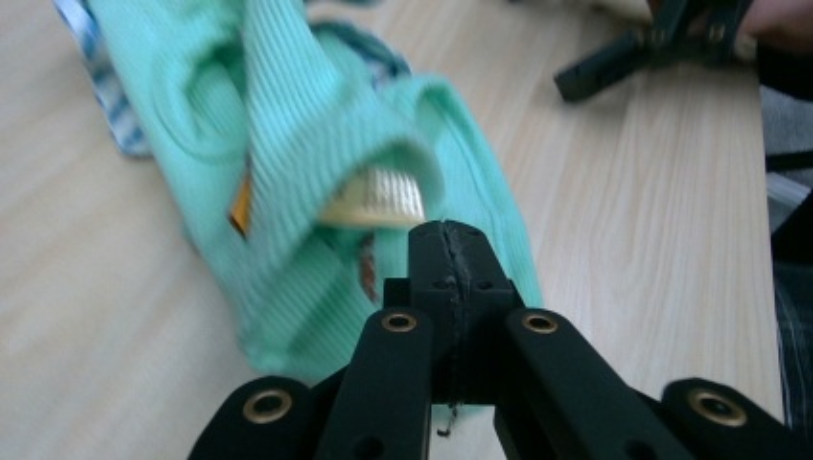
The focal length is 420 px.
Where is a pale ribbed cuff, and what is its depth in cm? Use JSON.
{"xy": [376, 198], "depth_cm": 10.2}
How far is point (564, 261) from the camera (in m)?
0.177
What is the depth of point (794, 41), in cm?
23.8
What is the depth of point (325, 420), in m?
0.058
